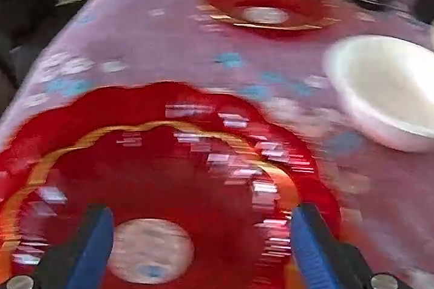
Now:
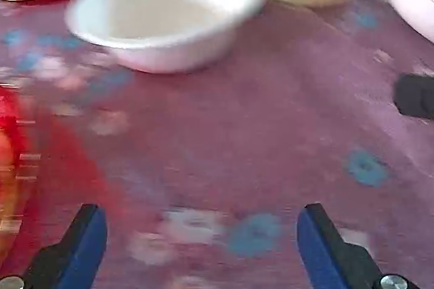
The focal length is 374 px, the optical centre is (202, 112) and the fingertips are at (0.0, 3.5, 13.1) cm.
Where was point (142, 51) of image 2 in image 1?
[391, 127]
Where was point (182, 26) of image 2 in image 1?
[416, 114]
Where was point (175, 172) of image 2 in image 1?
[411, 239]
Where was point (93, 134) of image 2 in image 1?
[341, 189]
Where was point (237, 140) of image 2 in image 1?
out of view
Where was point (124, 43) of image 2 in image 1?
[380, 116]
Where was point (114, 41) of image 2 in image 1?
[373, 112]
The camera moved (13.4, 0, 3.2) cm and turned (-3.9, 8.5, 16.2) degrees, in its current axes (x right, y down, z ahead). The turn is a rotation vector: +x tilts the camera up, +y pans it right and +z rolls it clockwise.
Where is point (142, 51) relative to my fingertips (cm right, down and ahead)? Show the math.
Same point in image 1: (391, 127)
Lens distortion: too large to triangulate
Depth by eye ≈ 21.4 cm
Right of the camera = (x - centre x) · depth / focal length = (142 - 202) · 21.4 / 374 = -3.4 cm
Down from the camera = (y - centre y) · depth / focal length = (51 - 112) · 21.4 / 374 = -3.5 cm
From the fingertips = (right, down, depth) - fingertips = (-3.4, -3.5, 21.4) - (0.0, 3.5, 13.1) = (-3.4, -7.0, 8.3) cm
Would the fingertips close on that exact spot? no
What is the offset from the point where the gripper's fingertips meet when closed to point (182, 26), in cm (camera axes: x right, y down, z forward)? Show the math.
Same point in image 1: (416, 114)
Lens distortion: too large to triangulate
Depth by eye ≈ 28.9 cm
Right of the camera ≈ -1.6 cm
Down from the camera ≈ -6.8 cm
From the fingertips = (right, down, depth) - fingertips = (-1.6, -6.8, 28.9) - (0.0, 3.5, 13.1) = (-1.6, -10.3, 15.8) cm
Would the fingertips close on that exact spot? no
